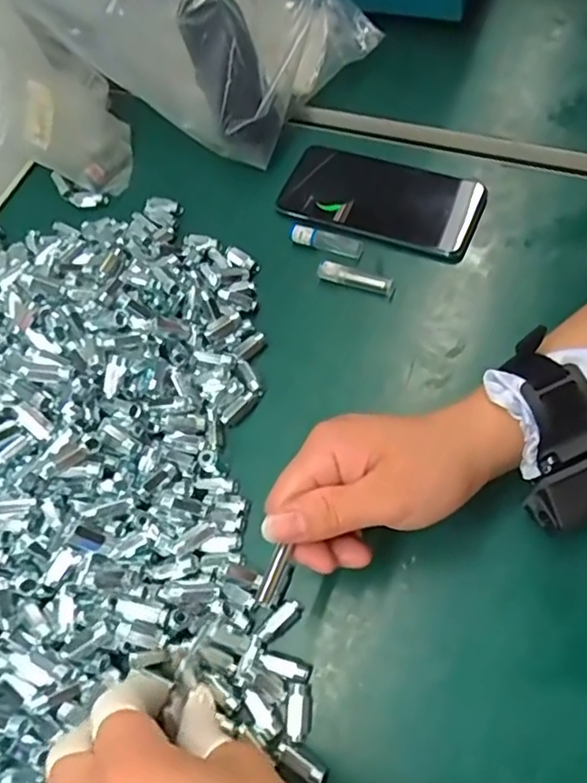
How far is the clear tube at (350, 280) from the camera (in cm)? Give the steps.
Edges: (317, 268), (393, 290)
Physical span ~ 5.7 cm
Apparent span = sqrt((393 - 317)**2 + (290 - 268)**2) = 79 px
Focal length ~ 600 px
Distance from the camera = focal length * physical span / apparent span = 600 * 5.7 / 79 = 43.3 cm
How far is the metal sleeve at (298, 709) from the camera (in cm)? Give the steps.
Edges: (300, 682), (297, 742)
Physical span ~ 3.2 cm
Apparent span = sqrt((300 - 297)**2 + (742 - 682)**2) = 60 px
Distance from the camera = focal length * physical span / apparent span = 600 * 3.2 / 60 = 32.0 cm
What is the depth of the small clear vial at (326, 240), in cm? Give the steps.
Edges: (290, 233), (362, 251)
Physical span ~ 5.7 cm
Apparent span = sqrt((362 - 290)**2 + (251 - 233)**2) = 74 px
Distance from the camera = focal length * physical span / apparent span = 600 * 5.7 / 74 = 46.2 cm
